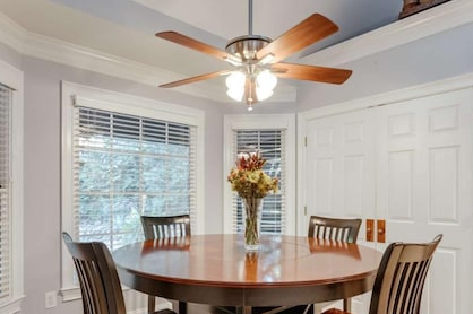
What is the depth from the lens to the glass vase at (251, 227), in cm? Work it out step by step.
Edges: (252, 197), (252, 251)
True size across the view ~ 33.6 cm
Apparent size = 251 - 197 = 54 px
Focal length ~ 340 px
Depth = focal length * true size / apparent size = 340 * 33.6 / 54 = 211.6 cm
